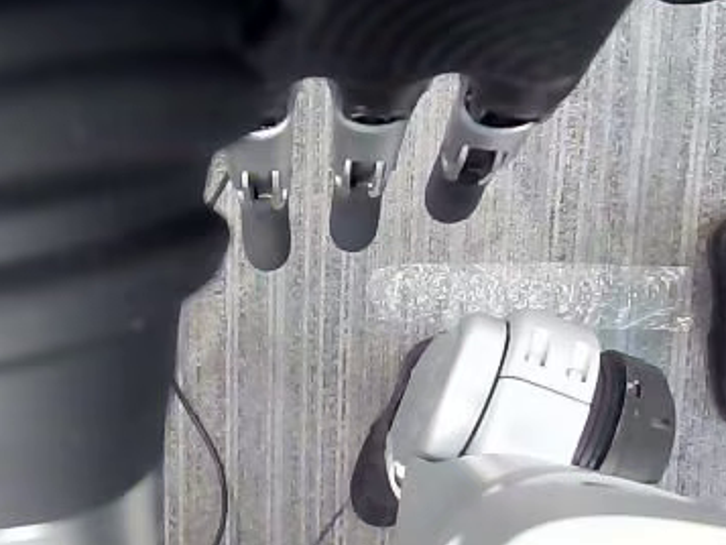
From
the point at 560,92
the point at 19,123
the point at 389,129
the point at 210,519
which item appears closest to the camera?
the point at 19,123

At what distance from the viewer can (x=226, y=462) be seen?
2.020 feet

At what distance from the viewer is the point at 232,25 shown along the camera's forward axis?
56 millimetres

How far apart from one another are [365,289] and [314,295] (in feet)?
0.164

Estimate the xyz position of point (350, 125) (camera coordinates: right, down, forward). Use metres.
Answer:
(-0.004, -0.034, 0.152)

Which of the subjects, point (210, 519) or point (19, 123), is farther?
point (210, 519)

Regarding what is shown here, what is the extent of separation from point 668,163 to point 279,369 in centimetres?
39.7

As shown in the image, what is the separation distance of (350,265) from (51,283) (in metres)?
0.578

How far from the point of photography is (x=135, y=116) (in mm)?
48

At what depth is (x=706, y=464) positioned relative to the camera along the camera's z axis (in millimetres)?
638

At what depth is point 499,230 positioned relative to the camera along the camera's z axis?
2.065 ft

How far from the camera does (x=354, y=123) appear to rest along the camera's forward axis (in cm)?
14.8

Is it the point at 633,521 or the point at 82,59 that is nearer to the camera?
the point at 82,59

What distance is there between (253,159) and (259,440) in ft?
1.688

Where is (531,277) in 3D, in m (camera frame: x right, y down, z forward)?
(0.155, 0.008, 0.631)

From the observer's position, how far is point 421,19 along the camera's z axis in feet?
0.251

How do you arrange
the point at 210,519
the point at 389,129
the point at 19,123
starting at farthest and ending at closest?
the point at 210,519 > the point at 389,129 > the point at 19,123

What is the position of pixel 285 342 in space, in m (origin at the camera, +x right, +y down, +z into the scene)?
(-0.077, 0.070, 0.619)

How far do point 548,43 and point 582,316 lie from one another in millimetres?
575

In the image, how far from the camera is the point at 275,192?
176 mm

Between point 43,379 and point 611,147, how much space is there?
2.124ft

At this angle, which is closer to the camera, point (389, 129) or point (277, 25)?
point (277, 25)

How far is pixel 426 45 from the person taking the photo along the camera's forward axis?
0.081 metres
